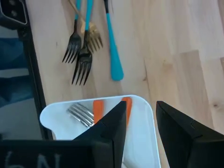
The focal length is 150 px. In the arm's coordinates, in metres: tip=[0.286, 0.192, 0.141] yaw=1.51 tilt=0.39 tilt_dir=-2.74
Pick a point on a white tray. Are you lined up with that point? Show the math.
White tray: pixel (45, 117)
Spot straight below the gripper: (152, 93)
Offset right in the picture ~ -0.130 m
Offset up in the picture ~ -0.025 m
Picture right, in the arm's axes = (cos(yaw), sin(yaw)) = (cos(1.51), sin(1.51)) = (0.061, 0.998)
Picture up, in the arm's axes = (-sin(yaw), cos(yaw)) = (-0.998, 0.061)
Move = offset right * picture right + offset up * picture up = -0.130 * (0.061, 0.998) + (-0.025) * (-0.998, 0.061) = (0.017, -0.131) m
Goal = tip + move = (0.286, 0.192) + (0.017, -0.131) = (0.303, 0.061) m
Length of the move = sqrt(0.017**2 + (-0.131)**2) = 0.132 m
Lined up (within 0.02 m)? 0.132 >= 0.02, so no
